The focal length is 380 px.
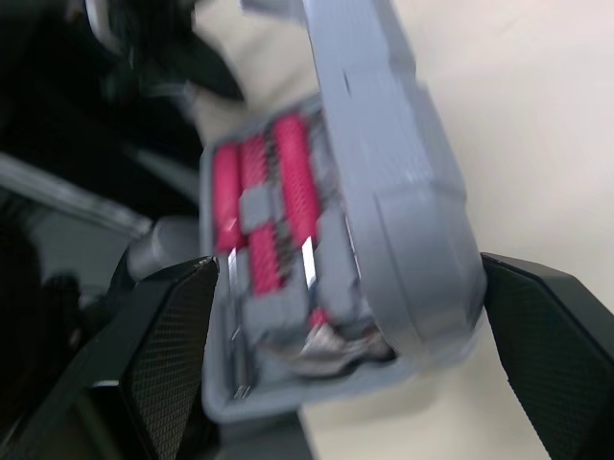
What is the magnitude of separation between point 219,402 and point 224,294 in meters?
0.060

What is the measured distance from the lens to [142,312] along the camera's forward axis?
0.064 m

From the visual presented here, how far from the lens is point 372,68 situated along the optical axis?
89 millimetres

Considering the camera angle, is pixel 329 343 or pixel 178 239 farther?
pixel 178 239

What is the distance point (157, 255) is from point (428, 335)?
38.2cm

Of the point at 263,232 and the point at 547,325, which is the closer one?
the point at 547,325

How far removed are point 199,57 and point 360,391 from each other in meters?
0.229

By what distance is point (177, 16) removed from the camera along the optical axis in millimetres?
240

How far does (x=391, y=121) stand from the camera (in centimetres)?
8.2

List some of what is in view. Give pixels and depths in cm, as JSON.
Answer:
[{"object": "half-raised lid", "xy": [403, 193], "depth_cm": 7.5}]

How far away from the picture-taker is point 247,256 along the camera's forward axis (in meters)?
0.235

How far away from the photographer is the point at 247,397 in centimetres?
19.7

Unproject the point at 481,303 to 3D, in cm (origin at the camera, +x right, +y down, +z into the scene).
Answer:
(3.8, 1.6, 8.3)

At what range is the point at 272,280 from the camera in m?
0.216

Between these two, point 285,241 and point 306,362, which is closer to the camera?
point 306,362

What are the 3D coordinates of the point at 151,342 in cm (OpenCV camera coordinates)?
(-2.6, 1.8, 6.0)

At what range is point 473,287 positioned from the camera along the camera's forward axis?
0.079 m

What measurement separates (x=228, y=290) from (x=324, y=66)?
0.163m
